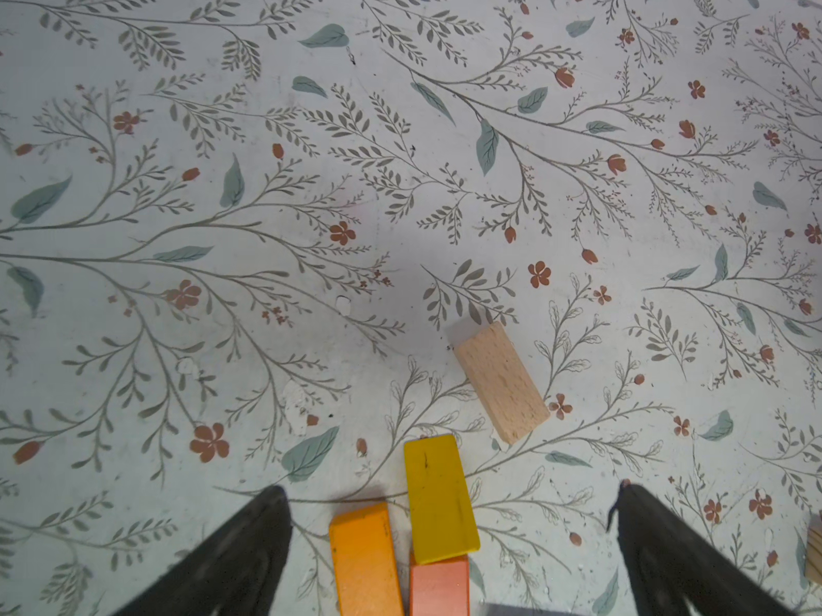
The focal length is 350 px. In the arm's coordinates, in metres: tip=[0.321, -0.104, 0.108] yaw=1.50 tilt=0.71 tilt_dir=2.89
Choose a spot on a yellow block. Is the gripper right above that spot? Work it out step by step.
Yellow block: pixel (443, 524)
Going straight down, the gripper lands at: (426, 450)
Gap right in the picture ≈ 0.007 m
Gap up in the picture ≈ -0.027 m
Picture right, in the arm's axes = (cos(yaw), sin(yaw)) = (cos(1.50), sin(1.50)) = (0.071, 0.997)
Picture up, in the arm's axes = (-sin(yaw), cos(yaw)) = (-0.997, 0.071)
Move = gap right × picture right + gap up × picture up = 0.007 × (0.071, 0.997) + (-0.027) × (-0.997, 0.071) = (0.027, 0.005) m
New position = tip + move = (0.321, -0.104) + (0.027, 0.005) = (0.348, -0.099) m
Distance to move = √(0.027² + 0.005²) = 0.027 m
Lined up (within 0.02 m)? 0.027 ≥ 0.02, so no
